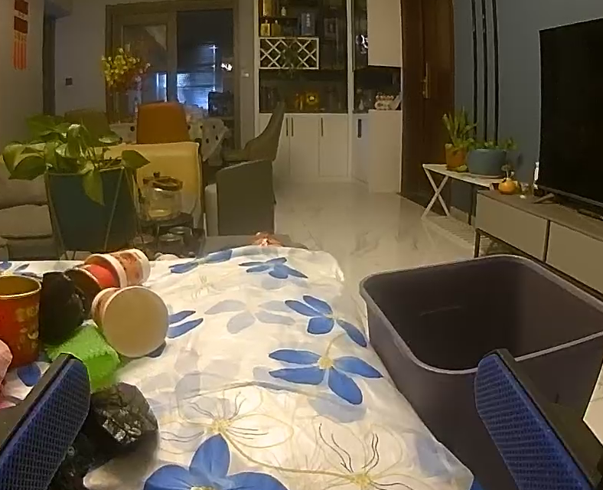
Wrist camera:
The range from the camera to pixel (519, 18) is 2.39 m.
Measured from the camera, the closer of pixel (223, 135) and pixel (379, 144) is pixel (223, 135).
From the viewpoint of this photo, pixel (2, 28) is 3.07 m away.
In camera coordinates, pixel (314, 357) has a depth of 0.45 m.
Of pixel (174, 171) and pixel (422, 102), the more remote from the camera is pixel (422, 102).
